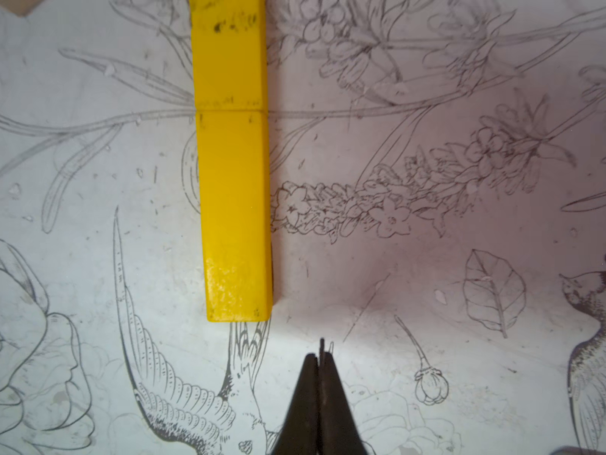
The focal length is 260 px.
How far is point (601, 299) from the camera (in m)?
0.14
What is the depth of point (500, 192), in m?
0.13
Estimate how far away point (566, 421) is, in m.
0.15
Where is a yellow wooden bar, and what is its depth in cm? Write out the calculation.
Pixel: (229, 22)
Edge pixels: (198, 161), (268, 159)
Size in pixels = sqrt((268 - 198)^2 + (161 - 159)^2) = 70 px
Physical size ≈ 3.1 cm
Distance from the camera = focal length * physical size / size in pixels = 260 * 3.1 / 70 = 11.5 cm
